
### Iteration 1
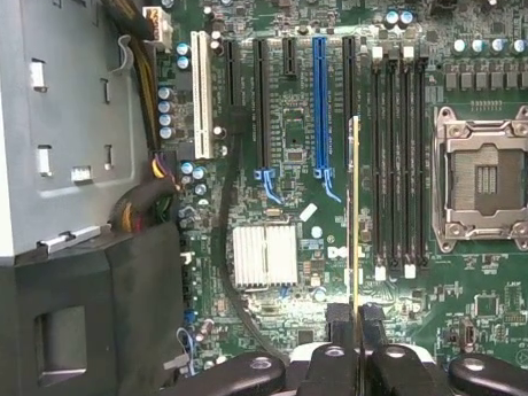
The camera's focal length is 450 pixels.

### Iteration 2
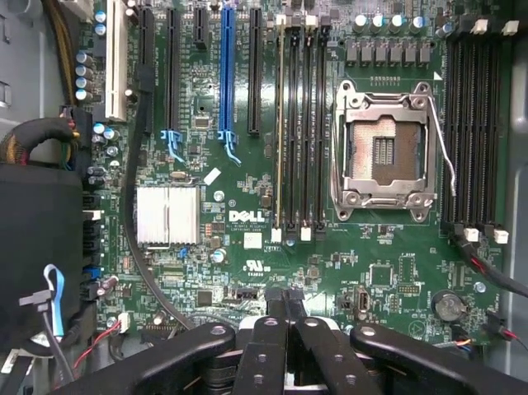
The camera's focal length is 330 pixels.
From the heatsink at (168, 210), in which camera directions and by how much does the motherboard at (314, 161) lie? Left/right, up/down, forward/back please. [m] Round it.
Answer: 0.11 to the right / 0.04 up / 0.00 back
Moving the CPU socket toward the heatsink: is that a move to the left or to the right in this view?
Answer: left
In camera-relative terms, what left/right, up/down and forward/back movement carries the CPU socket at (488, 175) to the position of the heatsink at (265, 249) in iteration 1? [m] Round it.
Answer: 0.16 to the left / 0.05 down / 0.00 forward
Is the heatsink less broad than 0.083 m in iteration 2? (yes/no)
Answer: Yes
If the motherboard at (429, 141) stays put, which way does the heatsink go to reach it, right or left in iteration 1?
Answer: right
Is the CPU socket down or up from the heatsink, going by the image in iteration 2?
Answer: up
